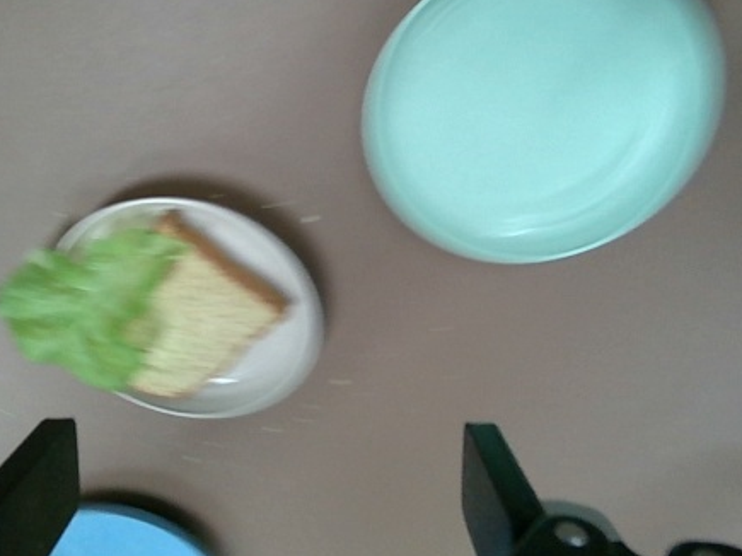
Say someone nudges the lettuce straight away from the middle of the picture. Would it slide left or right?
Left

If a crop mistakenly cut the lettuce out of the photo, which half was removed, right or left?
Left

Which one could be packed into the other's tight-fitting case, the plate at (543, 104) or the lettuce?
The lettuce

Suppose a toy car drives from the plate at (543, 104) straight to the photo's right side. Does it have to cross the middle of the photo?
No

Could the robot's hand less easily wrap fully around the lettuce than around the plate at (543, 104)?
No

